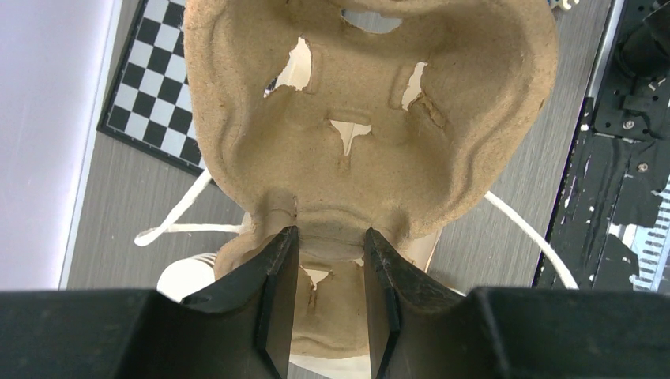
<question>Estimate the distance between the camera and the surface at (58, 255). Use cm. Roughly is fine. Reply in plain English.</question>
<answer>Around 58 centimeters.</answer>
<question>Estimate the distance between the camera and the surface at (668, 222). Use cm. Roughly is fine. Reply in plain English.</question>
<answer>Around 41 centimeters.</answer>
<question>Estimate the distance between the camera and the surface at (212, 256). Use cm. Roughly is fine. Reply in plain English.</question>
<answer>Around 42 centimeters.</answer>
<question>Estimate the distance between the camera and the surface at (457, 35). Use cm. Roughly is fine. Reply in plain English.</question>
<answer>Around 11 centimeters.</answer>
<question>Estimate the distance between the camera and the surface at (427, 116). Use cm. Roughly is fine. Reply in plain English.</question>
<answer>Around 13 centimeters.</answer>
<question>Estimate the distance between the camera and the surface at (629, 23). Use cm. Roughly is fine. Reply in plain English.</question>
<answer>Around 41 centimeters.</answer>
<question>Find the distance between the surface at (95, 131) and the camera. Use cm. Roughly is fine. Reply in plain English.</question>
<answer>Close to 56 centimeters.</answer>
<question>How far is it from the surface at (457, 35) over to the surface at (629, 23)? Use cm. Roughly is fine. Reply in plain English.</question>
<answer>About 46 centimeters.</answer>
